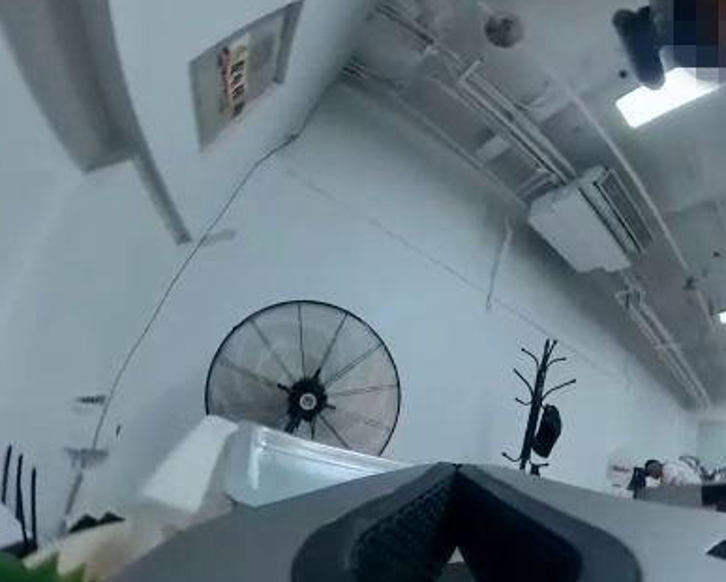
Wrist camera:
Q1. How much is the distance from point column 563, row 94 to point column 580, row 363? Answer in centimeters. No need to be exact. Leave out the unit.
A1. 228

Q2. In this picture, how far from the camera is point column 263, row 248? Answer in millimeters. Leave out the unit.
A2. 1577

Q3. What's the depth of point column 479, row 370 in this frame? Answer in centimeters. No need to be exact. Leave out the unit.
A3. 177

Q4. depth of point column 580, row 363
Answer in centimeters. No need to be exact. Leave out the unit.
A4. 205

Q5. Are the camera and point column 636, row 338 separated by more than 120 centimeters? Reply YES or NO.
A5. YES

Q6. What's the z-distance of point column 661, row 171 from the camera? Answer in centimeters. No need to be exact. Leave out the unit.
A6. 137

